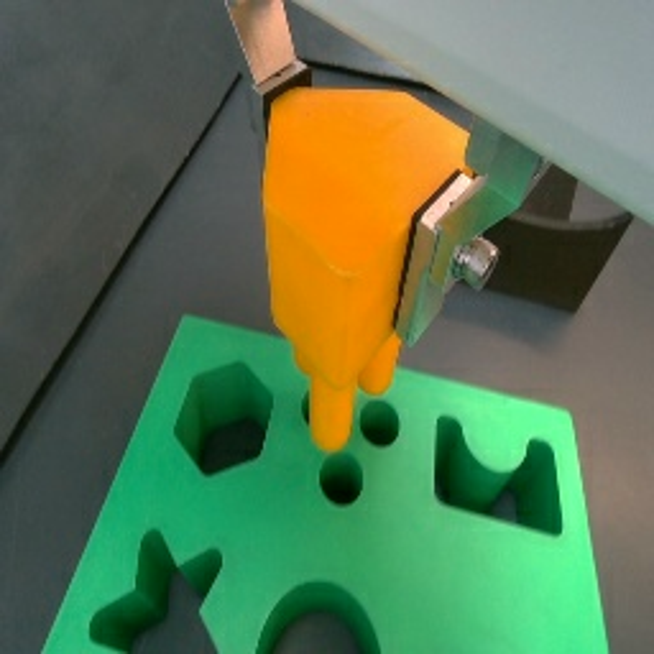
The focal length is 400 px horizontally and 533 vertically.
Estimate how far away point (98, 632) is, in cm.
17.1
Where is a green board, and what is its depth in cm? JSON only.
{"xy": [453, 519], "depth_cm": 18.9}
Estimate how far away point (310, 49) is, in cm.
51.5
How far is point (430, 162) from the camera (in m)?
0.124
